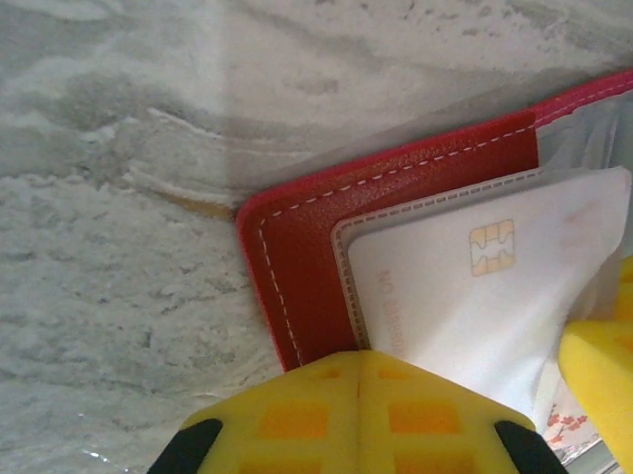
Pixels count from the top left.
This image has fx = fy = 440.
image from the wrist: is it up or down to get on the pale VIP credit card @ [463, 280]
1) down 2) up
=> 2
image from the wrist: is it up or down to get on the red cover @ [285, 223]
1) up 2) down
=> 1
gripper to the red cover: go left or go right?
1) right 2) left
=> 2
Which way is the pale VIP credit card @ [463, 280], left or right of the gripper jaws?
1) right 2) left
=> 1
